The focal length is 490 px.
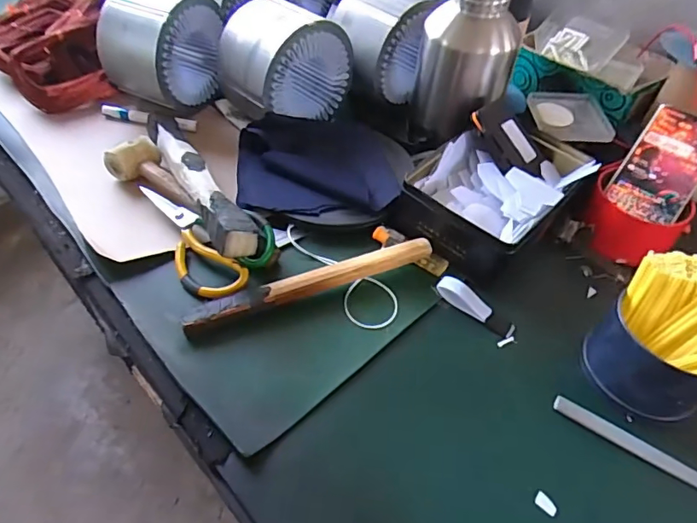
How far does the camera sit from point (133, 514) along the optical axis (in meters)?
1.017

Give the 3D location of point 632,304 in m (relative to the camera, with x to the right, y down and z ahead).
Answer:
(0.245, 0.037, 0.434)

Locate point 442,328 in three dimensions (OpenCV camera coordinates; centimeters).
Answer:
(9.2, 6.5, 48.6)

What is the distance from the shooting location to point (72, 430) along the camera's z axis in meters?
1.118

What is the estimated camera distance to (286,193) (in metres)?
0.574

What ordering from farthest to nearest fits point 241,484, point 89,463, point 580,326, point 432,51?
point 89,463 → point 432,51 → point 580,326 → point 241,484

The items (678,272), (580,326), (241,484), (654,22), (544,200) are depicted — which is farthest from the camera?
(654,22)

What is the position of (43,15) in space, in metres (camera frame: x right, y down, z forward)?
(-0.526, -0.424, 0.825)

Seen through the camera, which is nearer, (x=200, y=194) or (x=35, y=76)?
(x=200, y=194)

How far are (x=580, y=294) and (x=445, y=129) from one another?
0.980ft

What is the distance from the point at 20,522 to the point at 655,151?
4.173 feet

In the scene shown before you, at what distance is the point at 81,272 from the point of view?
19.54 inches

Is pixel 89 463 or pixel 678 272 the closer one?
pixel 678 272

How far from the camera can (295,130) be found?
698 millimetres

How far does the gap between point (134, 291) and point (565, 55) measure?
0.707 meters

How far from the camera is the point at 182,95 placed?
26.95 inches

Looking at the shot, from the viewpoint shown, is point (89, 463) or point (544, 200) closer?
point (544, 200)

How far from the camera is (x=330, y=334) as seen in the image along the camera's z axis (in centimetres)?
46.4

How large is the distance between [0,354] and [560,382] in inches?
52.60

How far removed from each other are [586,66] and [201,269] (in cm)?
64.6

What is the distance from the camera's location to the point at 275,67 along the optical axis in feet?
1.944

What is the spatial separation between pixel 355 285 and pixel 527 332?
176 millimetres

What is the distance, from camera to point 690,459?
0.421 meters
